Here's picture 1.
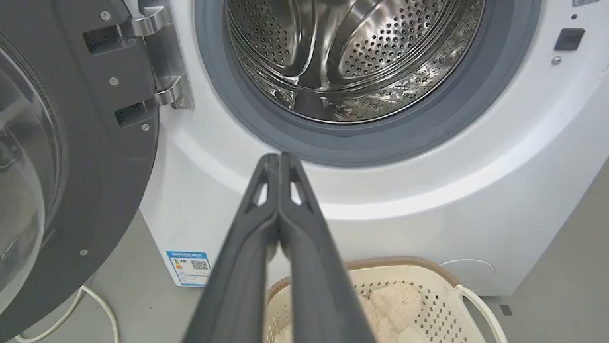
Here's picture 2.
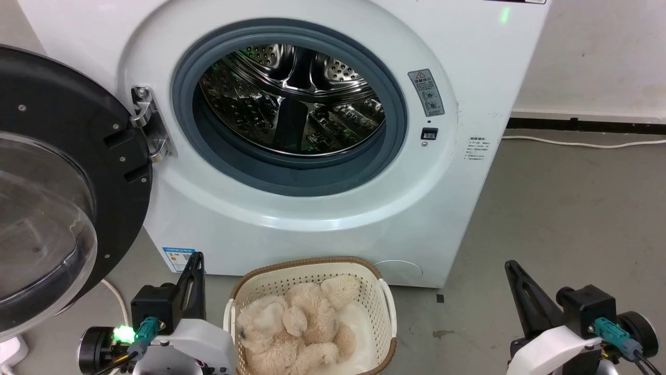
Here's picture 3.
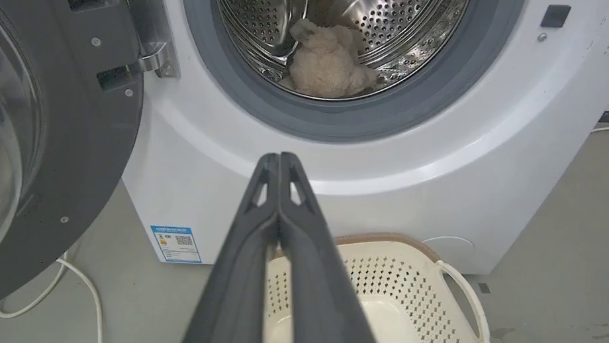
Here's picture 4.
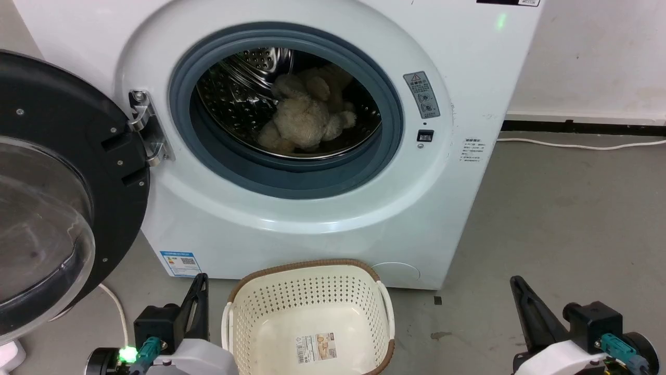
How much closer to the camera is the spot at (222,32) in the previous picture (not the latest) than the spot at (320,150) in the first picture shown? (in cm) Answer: 7.2
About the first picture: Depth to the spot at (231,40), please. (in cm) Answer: 34.2
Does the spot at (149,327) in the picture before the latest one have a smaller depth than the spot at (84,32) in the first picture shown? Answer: no
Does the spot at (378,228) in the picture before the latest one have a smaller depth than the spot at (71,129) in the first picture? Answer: no
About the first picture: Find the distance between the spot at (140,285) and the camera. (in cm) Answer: 64.4
